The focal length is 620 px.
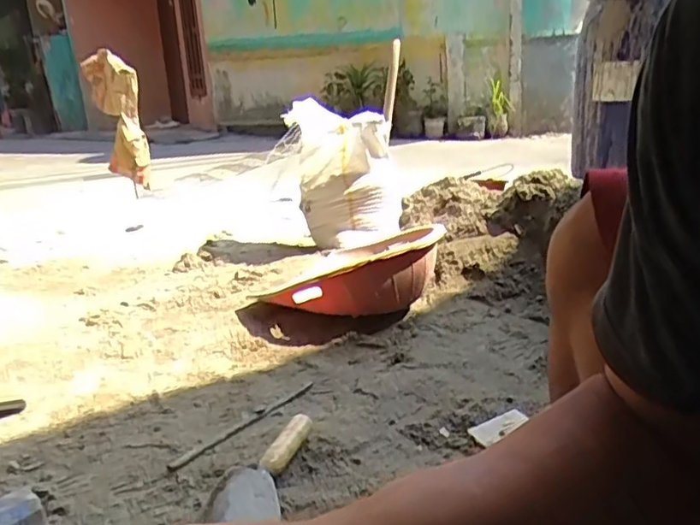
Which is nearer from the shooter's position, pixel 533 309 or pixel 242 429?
pixel 242 429

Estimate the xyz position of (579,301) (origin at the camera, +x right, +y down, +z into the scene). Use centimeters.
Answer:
(18.3, 3.1, 49.2)

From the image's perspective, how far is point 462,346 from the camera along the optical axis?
4.077 ft

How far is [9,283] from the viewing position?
1738mm

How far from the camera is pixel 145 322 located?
1.360 meters

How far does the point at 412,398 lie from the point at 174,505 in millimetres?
433

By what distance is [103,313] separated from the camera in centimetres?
140.5

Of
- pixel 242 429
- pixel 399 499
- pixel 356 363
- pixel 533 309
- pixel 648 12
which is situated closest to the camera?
pixel 399 499

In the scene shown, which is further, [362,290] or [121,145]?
[121,145]

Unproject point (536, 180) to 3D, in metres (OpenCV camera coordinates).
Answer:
(0.447, -0.196, 1.484)

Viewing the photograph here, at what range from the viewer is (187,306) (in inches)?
56.72

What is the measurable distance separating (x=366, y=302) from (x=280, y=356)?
0.220 meters

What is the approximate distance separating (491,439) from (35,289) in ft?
4.258

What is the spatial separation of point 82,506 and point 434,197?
1.357 meters

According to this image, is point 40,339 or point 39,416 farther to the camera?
point 40,339

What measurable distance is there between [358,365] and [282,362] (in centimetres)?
14.8

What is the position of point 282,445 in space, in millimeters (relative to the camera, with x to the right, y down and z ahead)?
(-93, 255, 858)

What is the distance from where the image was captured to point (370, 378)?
1.120 m

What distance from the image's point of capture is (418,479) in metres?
0.338

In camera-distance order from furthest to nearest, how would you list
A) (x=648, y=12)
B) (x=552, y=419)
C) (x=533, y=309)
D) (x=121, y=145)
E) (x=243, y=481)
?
(x=121, y=145)
(x=648, y=12)
(x=533, y=309)
(x=243, y=481)
(x=552, y=419)

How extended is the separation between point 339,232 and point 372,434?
0.835m

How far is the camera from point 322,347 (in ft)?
4.086

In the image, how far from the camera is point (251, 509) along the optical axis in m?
0.758
